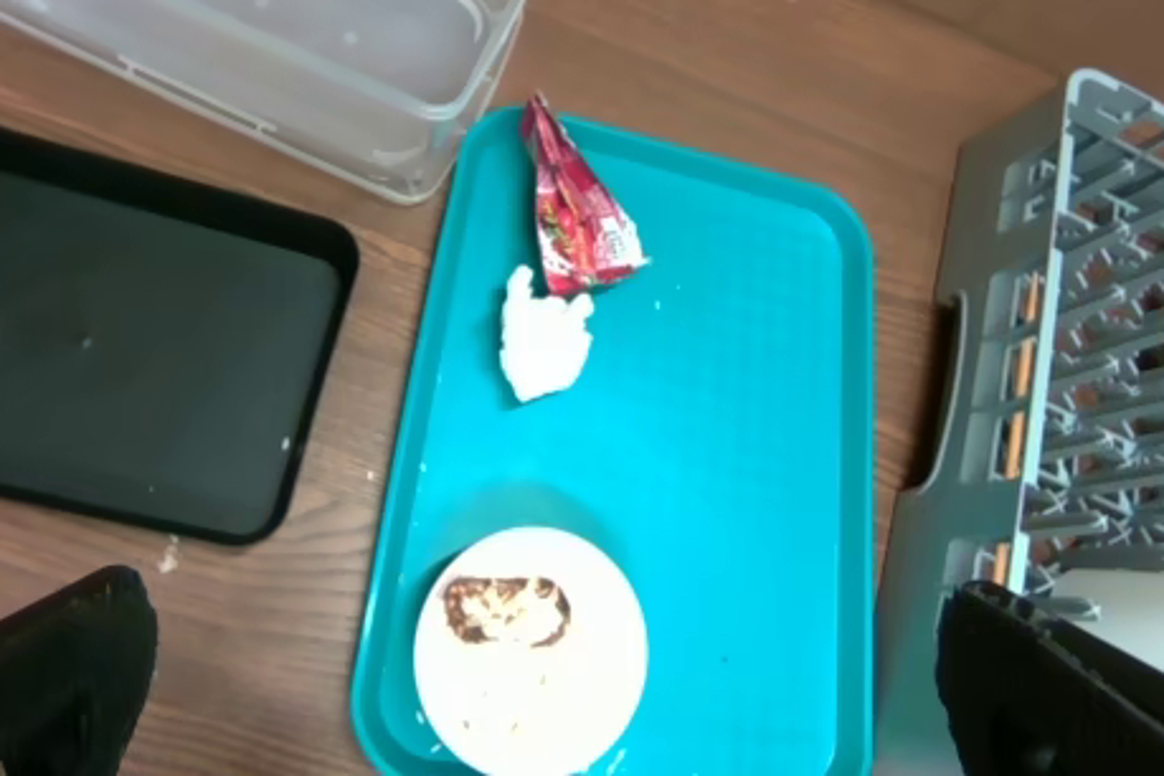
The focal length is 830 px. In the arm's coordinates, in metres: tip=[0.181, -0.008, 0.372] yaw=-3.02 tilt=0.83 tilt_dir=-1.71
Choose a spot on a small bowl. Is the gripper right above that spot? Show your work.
Small bowl: pixel (528, 703)
Spot straight below the gripper: (346, 607)
Error right in the picture: about 0.096 m
Error up in the picture: about -0.047 m
Picture right, in the arm's axes = (cos(yaw), sin(yaw)) = (cos(-3.02), sin(-3.02)) = (-0.993, -0.121)
Picture up, in the arm's axes = (-sin(yaw), cos(yaw)) = (0.121, -0.993)
Move = error right * picture right + error up * picture up = 0.096 * (-0.993, -0.121) + (-0.047) * (0.121, -0.993) = (-0.101, 0.035) m
Target = tip + move = (0.181, -0.008) + (-0.101, 0.035) = (0.080, 0.027) m
Length of the move = sqrt((-0.101)^2 + 0.035^2) = 0.107 m
Lined up (within 0.02 m)? 0.107 >= 0.02, so no
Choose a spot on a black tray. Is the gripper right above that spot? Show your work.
Black tray: pixel (36, 318)
Spot straight below the gripper: (346, 607)
Error right in the picture: about -0.179 m
Error up in the picture: about 0.146 m
Picture right, in the arm's axes = (cos(yaw), sin(yaw)) = (cos(-3.02), sin(-3.02)) = (-0.993, -0.121)
Picture up, in the arm's axes = (-sin(yaw), cos(yaw)) = (0.121, -0.993)
Move = error right * picture right + error up * picture up = -0.179 * (-0.993, -0.121) + 0.146 * (0.121, -0.993) = (0.195, -0.123) m
Target = tip + move = (0.181, -0.008) + (0.195, -0.123) = (0.376, -0.131) m
Length of the move = sqrt(0.195^2 + (-0.123)^2) = 0.231 m
Lined up (within 0.02 m)? 0.231 >= 0.02, so no
